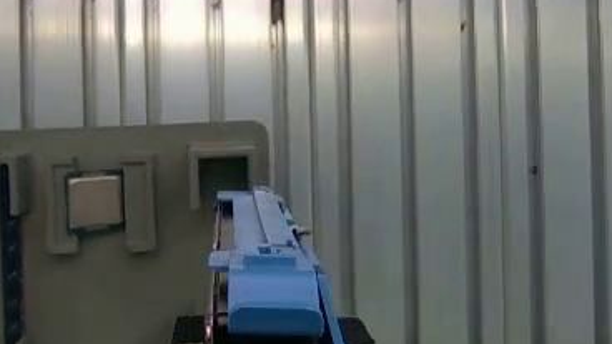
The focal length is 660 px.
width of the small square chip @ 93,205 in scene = 3.3 cm
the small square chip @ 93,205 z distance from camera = 39.9 cm
